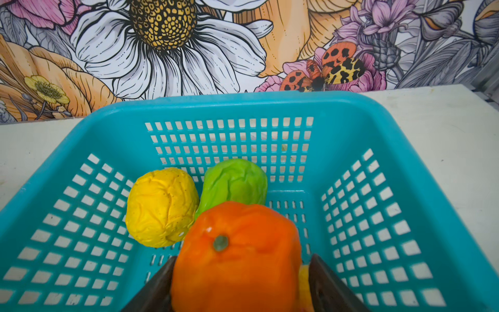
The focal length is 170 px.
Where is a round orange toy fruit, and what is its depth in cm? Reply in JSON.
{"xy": [238, 263], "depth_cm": 6.8}
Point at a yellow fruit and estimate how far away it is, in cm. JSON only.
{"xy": [163, 197], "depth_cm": 15.1}
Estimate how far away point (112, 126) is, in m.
0.169
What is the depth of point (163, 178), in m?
0.161
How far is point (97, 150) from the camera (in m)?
0.161
